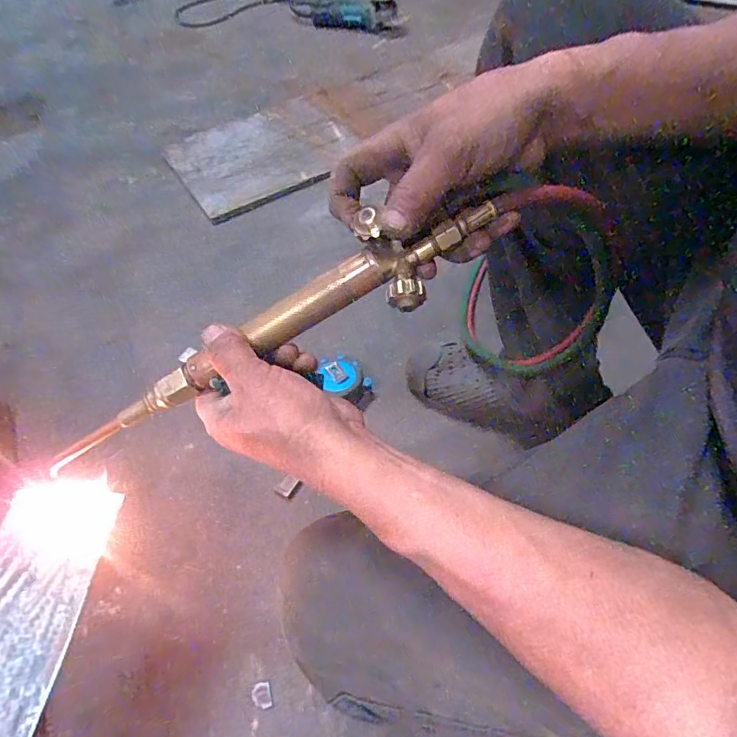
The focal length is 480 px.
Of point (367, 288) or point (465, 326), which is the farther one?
point (465, 326)

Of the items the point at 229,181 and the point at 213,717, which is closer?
the point at 213,717

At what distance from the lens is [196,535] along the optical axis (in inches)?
24.60

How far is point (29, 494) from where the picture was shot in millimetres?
438

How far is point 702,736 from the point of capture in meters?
0.199

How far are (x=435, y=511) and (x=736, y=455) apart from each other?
20.3 centimetres

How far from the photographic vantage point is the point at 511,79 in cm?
29.0

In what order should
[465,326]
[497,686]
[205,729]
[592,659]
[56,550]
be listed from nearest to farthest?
[592,659]
[497,686]
[56,550]
[205,729]
[465,326]

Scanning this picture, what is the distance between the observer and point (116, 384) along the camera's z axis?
2.759 feet

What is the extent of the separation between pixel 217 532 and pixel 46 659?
0.899 feet

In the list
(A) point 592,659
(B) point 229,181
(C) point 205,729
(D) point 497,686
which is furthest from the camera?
(B) point 229,181

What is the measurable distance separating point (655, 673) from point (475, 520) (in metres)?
0.101

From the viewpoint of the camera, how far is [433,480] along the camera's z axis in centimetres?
28.5

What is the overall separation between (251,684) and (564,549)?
1.411ft

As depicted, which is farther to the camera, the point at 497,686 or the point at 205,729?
the point at 205,729

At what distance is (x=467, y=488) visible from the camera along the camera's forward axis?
289mm

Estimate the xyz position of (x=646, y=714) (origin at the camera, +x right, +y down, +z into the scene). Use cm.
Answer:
(12.3, 15.3, 20.9)

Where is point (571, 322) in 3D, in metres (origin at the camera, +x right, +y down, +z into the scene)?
(0.201, -0.046, 0.477)

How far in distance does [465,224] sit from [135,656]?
1.896 ft

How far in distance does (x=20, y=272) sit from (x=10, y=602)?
0.751 metres

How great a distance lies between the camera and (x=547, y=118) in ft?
0.970

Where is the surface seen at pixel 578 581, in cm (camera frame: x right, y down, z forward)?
(10.5, 10.6, 23.8)

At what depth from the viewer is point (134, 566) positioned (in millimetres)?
602
